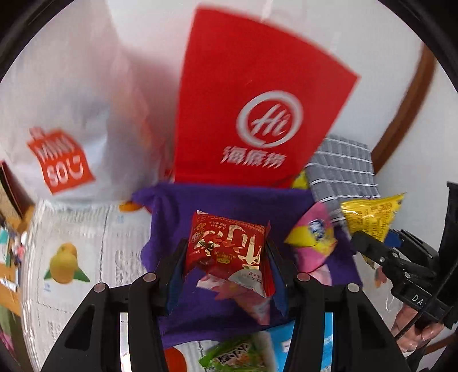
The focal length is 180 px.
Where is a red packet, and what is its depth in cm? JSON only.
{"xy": [228, 248], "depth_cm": 9.3}
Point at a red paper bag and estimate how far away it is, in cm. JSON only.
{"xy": [261, 96], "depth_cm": 16.9}
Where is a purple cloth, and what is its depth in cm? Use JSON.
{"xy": [199, 317], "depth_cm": 17.6}
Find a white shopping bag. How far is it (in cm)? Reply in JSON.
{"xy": [99, 122], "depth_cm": 12.2}
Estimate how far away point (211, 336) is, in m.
0.143
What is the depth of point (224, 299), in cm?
19.6
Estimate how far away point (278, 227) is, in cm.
29.2
